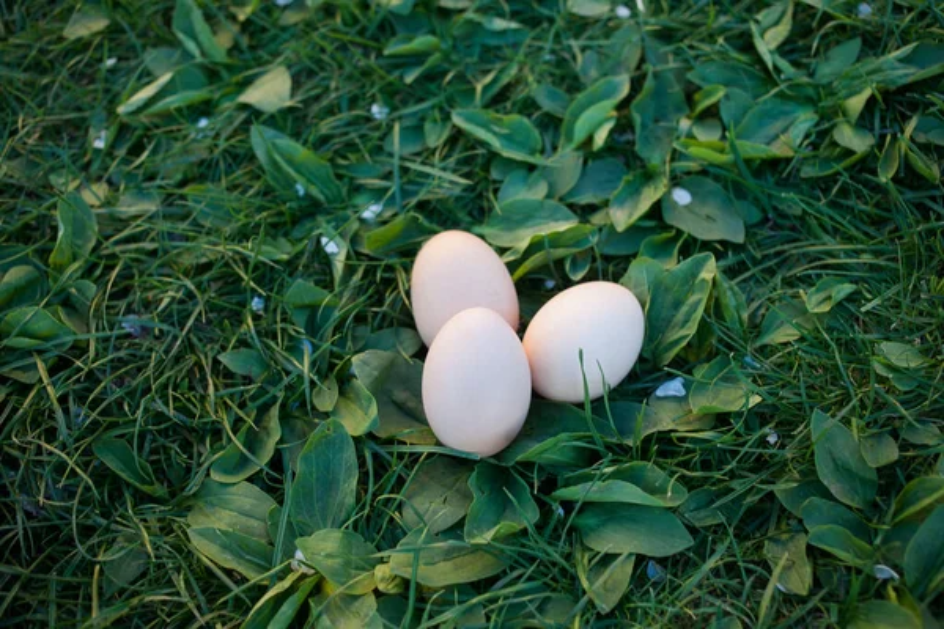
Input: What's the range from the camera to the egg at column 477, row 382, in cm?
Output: about 49cm
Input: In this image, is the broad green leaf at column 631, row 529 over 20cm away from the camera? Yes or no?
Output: yes
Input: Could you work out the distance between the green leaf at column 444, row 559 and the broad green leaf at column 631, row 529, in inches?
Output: about 3in
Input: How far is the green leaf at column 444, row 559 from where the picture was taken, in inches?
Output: about 19in
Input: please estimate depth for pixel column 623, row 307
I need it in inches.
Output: about 20in
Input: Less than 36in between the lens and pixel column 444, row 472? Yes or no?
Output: yes
